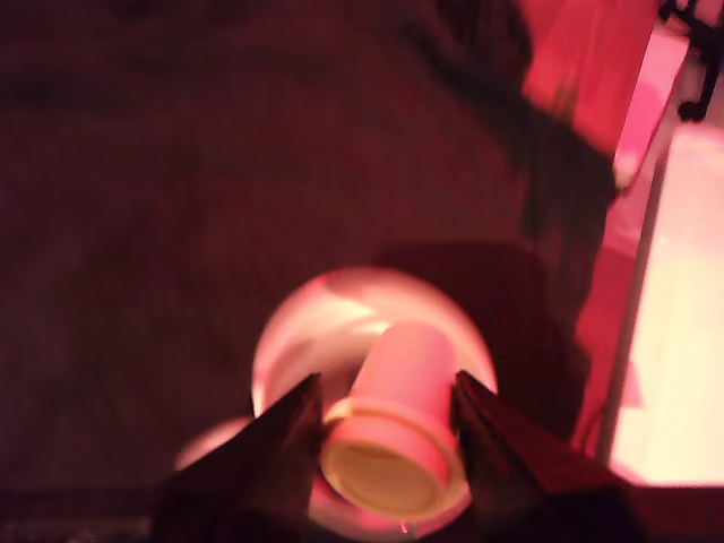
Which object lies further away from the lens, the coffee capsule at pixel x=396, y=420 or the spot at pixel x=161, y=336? Measured from the camera, the farther of the coffee capsule at pixel x=396, y=420 and the spot at pixel x=161, y=336 is the spot at pixel x=161, y=336.
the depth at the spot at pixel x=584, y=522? Seen from the camera, the spot at pixel x=584, y=522 lies at a depth of 6.0 centimeters.
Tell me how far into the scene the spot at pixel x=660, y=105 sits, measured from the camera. The depth of the spot at pixel x=660, y=105 is 90.8 centimeters.
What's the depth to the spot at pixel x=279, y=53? Along the camera's viewing axis, the spot at pixel x=279, y=53 is 33.8 centimeters out.
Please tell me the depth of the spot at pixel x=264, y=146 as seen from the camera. By my estimate, the spot at pixel x=264, y=146 is 32.1 centimeters from the camera.
